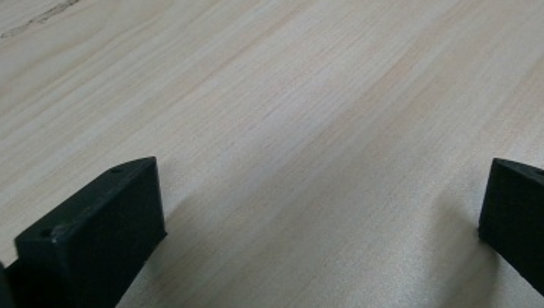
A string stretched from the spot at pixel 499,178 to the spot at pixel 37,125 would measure 0.15 m.
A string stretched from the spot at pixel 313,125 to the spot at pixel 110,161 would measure 0.07 m.
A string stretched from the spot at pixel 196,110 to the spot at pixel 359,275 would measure 0.08 m.
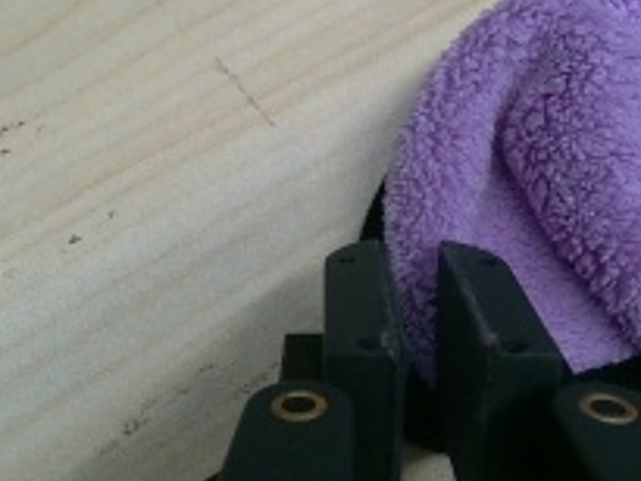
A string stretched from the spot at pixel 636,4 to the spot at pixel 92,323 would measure 0.12 m.
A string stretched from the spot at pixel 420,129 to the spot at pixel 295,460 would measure 0.06 m.
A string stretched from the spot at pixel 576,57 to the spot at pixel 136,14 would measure 0.09 m.
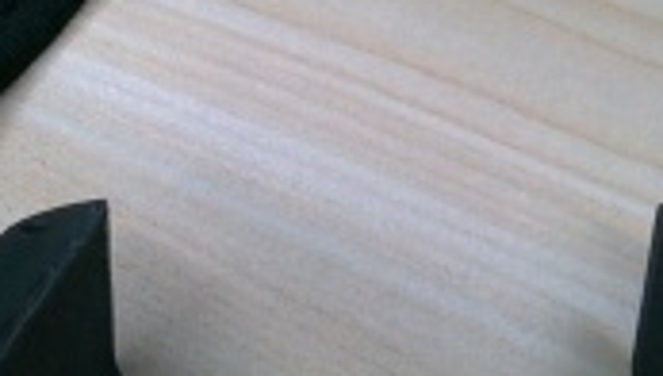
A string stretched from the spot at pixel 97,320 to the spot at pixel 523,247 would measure 0.06 m.
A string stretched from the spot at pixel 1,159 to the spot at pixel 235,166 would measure 0.03 m.
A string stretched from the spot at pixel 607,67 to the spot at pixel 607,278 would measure 0.04 m.
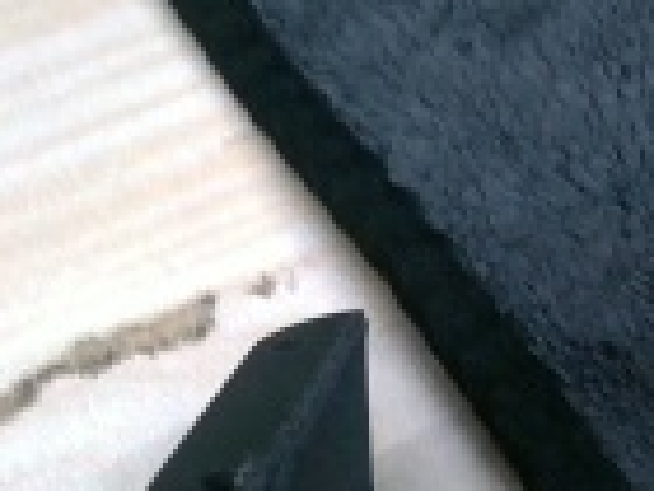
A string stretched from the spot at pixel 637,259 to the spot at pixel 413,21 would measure 0.05 m.
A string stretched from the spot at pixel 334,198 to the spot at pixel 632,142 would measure 0.04 m.
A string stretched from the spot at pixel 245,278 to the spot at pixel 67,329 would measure 0.02 m.
